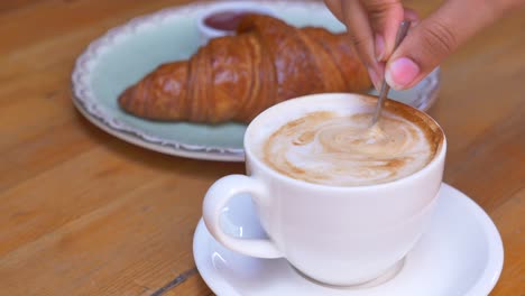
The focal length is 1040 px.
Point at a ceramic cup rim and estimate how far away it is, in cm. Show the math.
Position in the image: (335, 187)
Opposite edges: (246, 138), (445, 151)
Apparent size = sqrt((445 - 246)^2 + (151 - 138)^2) = 199 px
Actual size: about 9.0 cm
Distance from the camera = focal length * actual size / apparent size = 1040 * 9.0 / 199 = 47.0 cm
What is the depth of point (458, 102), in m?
0.673
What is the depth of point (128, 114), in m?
0.692
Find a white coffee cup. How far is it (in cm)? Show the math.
Position in the image: (327, 210)
Opposite edges: (210, 187), (427, 223)
Apparent size = sqrt((427 - 210)^2 + (223 - 187)^2) = 220 px
Actual size: about 9.7 cm
Distance from the camera = focal length * actual size / apparent size = 1040 * 9.7 / 220 = 45.9 cm
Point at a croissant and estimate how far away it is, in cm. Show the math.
Position in the image: (247, 73)
Opposite edges: (119, 102), (355, 51)
Apparent size = sqrt((355 - 119)^2 + (102 - 51)^2) = 241 px
Actual size: about 16.3 cm
Distance from the camera = focal length * actual size / apparent size = 1040 * 16.3 / 241 = 70.3 cm
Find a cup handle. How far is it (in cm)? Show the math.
Position in the image: (220, 203)
Opposite edges: (219, 179), (255, 256)
Apparent size = sqrt((255 - 219)^2 + (256 - 179)^2) = 85 px
Actual size: about 3.7 cm
Distance from the camera = focal length * actual size / apparent size = 1040 * 3.7 / 85 = 45.3 cm
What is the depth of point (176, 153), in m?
0.601
